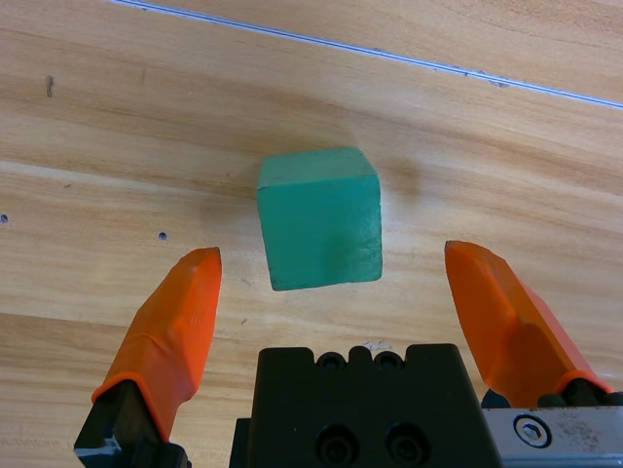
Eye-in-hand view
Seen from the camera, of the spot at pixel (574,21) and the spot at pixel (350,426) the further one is the spot at pixel (574,21).
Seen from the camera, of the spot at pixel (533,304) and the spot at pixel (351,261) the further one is the spot at pixel (351,261).
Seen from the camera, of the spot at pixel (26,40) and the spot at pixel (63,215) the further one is the spot at pixel (63,215).
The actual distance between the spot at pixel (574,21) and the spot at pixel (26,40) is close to 20.0cm.
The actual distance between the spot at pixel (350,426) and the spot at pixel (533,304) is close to 6.5cm.
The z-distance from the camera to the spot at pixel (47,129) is 14.9cm.
